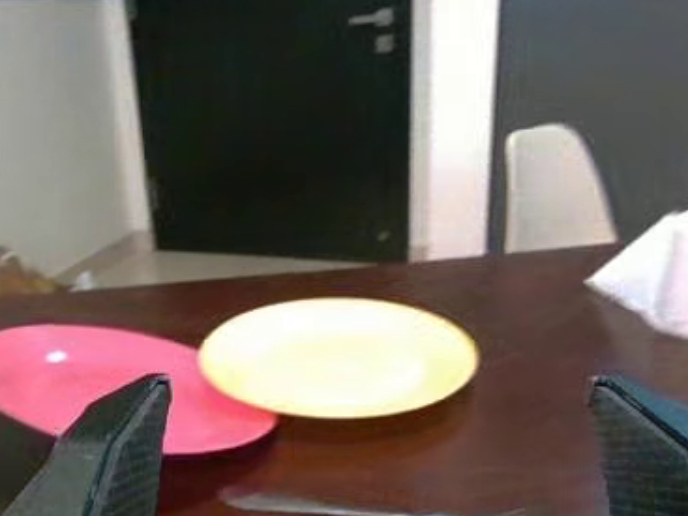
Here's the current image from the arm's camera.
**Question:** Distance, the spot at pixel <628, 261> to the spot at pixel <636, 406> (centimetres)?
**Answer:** Roughly 65.7 centimetres.

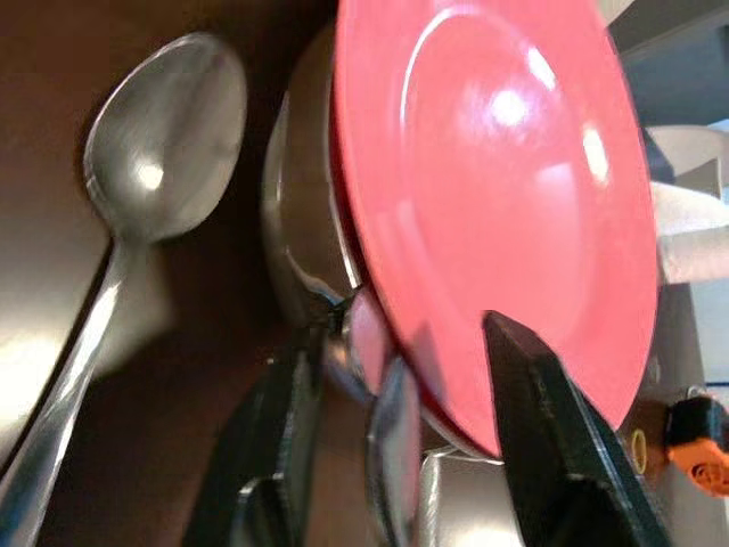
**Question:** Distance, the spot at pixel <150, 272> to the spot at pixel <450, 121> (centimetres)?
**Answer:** Roughly 10.9 centimetres.

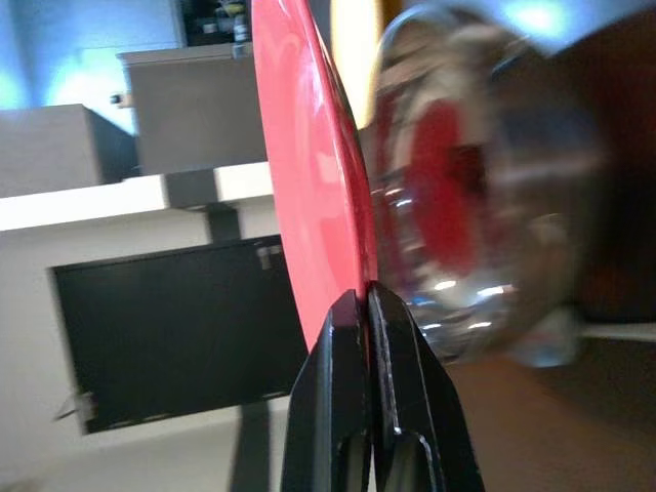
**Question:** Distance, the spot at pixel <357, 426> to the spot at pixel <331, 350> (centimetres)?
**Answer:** Roughly 1.6 centimetres.

